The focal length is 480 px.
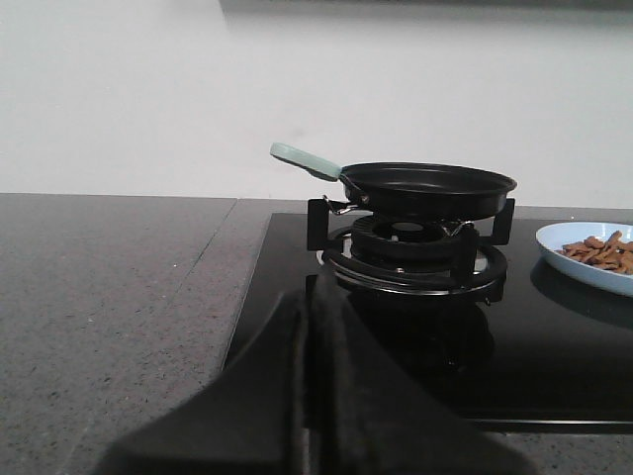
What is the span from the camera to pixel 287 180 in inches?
29.24

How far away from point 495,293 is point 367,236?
11.9cm

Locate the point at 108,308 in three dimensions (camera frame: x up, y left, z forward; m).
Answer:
(-0.072, 0.163, 0.381)

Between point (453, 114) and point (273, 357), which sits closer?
point (273, 357)

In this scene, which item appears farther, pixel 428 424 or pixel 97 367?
pixel 97 367

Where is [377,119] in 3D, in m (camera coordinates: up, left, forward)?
(0.142, -0.089, 0.716)

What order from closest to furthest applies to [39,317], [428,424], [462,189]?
1. [428,424]
2. [39,317]
3. [462,189]

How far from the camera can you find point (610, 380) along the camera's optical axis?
0.968ft

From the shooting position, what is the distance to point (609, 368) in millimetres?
307

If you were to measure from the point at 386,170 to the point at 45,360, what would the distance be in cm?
36.1

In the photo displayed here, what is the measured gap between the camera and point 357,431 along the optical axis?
0.064 m

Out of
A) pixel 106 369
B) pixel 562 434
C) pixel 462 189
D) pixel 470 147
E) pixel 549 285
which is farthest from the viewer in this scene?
pixel 470 147

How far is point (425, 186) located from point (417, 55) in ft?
0.838

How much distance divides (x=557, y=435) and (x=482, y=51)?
56.8cm

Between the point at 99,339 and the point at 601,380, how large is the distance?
12.73 inches

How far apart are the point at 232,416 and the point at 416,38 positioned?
693 millimetres

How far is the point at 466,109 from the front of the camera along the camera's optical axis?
0.713 m

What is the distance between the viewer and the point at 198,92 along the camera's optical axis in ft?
2.299

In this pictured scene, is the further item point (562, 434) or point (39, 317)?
point (39, 317)

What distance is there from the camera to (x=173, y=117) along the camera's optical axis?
711 mm

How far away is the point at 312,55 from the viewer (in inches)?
27.12

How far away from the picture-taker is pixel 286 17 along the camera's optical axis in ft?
2.209

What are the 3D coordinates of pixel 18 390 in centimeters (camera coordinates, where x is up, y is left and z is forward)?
(-10.0, 17.0, 27.8)
